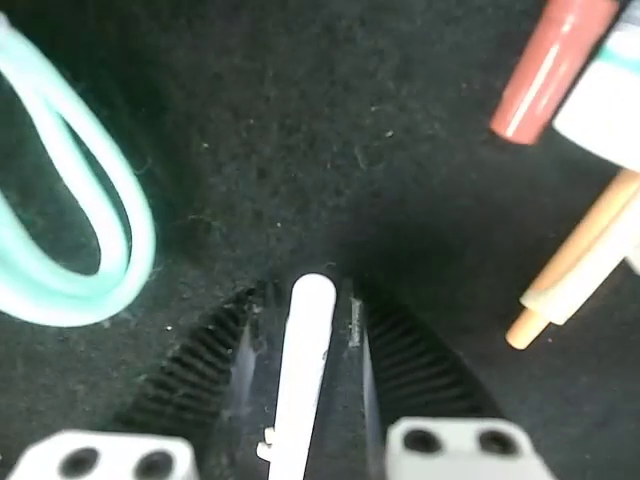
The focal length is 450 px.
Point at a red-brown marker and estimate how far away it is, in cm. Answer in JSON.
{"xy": [547, 75], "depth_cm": 8.1}
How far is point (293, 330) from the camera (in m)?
0.123
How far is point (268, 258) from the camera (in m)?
0.119
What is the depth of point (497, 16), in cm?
8.4
